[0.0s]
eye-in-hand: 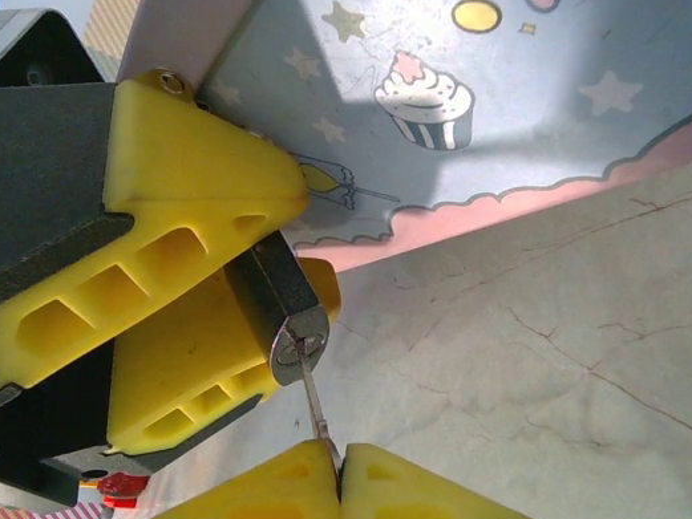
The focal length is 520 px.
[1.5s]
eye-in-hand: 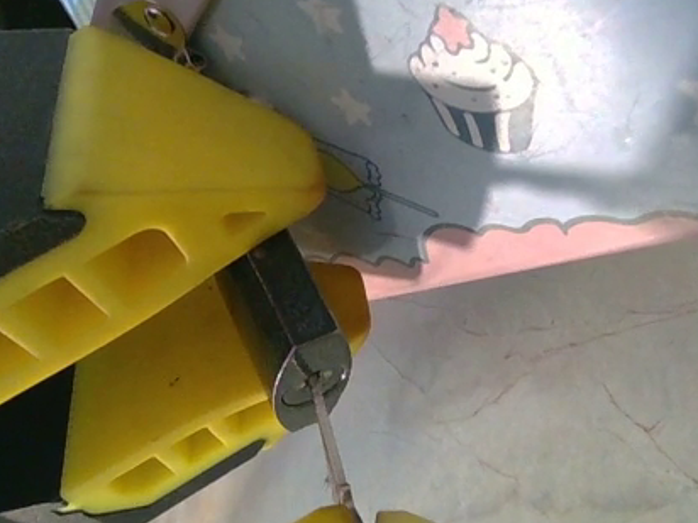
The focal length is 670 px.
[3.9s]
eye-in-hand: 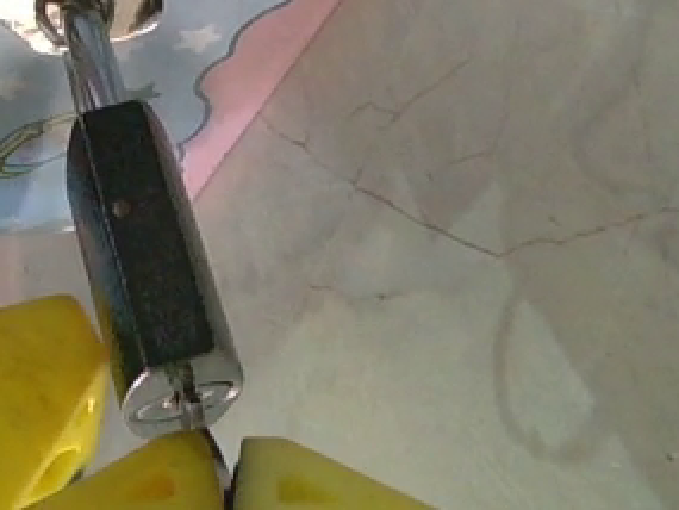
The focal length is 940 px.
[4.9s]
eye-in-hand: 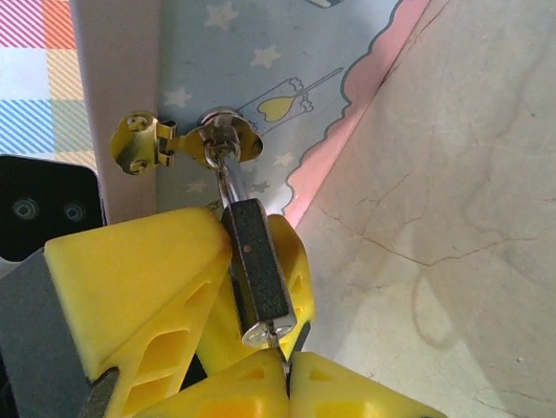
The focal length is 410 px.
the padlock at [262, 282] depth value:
0.087 metres
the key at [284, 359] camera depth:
0.085 metres
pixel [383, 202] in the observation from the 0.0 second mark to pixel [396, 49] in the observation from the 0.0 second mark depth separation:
0.026 metres
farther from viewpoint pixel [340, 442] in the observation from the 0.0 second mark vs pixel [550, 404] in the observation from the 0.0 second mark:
pixel [340, 442] in the observation from the 0.0 second mark
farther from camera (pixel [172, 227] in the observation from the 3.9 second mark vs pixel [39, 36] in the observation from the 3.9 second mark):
pixel [39, 36] in the observation from the 3.9 second mark
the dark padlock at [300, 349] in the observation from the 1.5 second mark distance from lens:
0.095 metres
